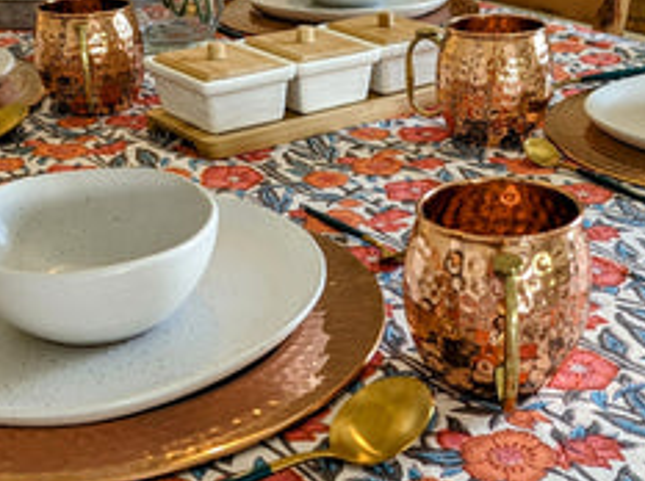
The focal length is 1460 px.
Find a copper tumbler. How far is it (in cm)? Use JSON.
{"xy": [496, 286], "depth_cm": 72.3}
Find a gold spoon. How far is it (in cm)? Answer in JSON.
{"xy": [347, 438], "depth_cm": 70.8}
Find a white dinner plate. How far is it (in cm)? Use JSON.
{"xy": [87, 380], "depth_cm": 73.8}
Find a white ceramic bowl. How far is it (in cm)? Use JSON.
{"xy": [84, 250], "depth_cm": 83.7}
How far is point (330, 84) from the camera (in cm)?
117.7
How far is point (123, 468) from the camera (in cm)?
68.7
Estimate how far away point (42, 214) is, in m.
0.831
